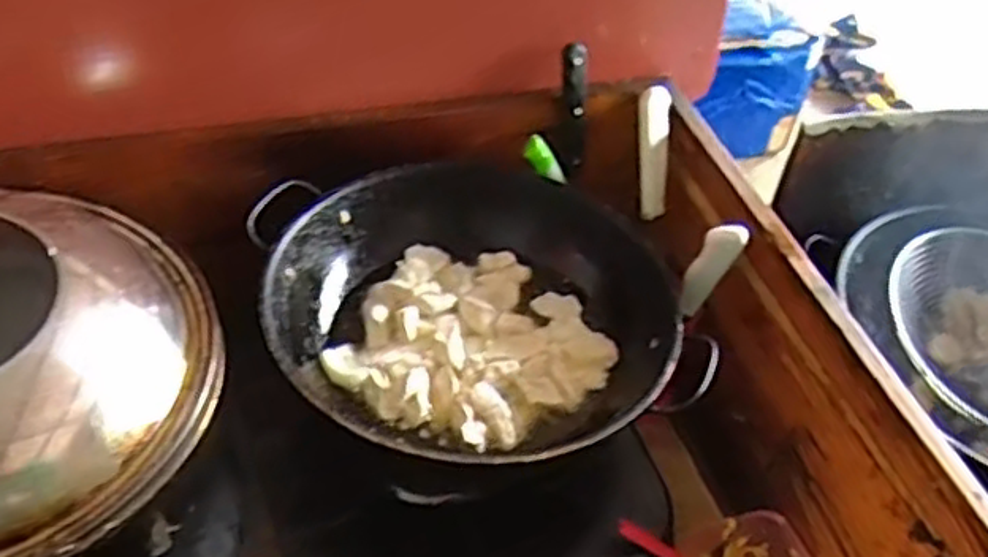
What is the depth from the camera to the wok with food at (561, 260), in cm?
74.8
